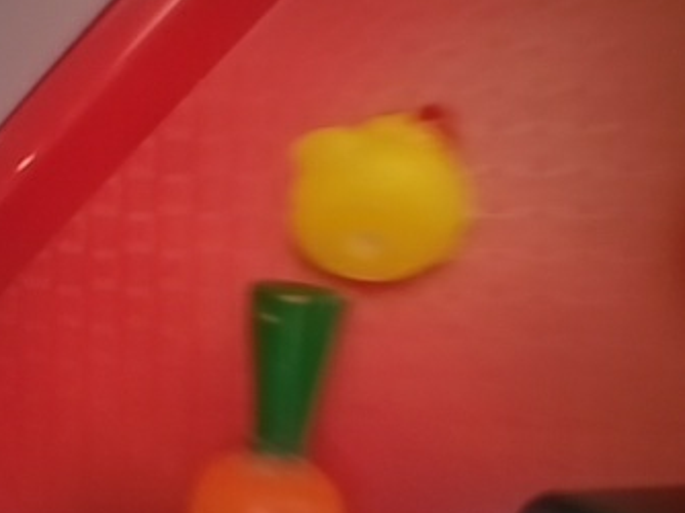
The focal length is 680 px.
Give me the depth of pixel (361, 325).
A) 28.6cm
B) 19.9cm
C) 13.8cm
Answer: C) 13.8cm
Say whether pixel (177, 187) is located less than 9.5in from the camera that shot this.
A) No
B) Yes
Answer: B) Yes
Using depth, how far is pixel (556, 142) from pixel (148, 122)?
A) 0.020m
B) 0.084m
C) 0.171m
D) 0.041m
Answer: B) 0.084m
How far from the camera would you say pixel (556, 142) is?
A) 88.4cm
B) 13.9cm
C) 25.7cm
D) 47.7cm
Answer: B) 13.9cm
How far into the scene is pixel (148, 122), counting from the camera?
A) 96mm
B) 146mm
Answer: B) 146mm
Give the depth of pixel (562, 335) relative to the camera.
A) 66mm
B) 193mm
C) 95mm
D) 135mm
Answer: D) 135mm
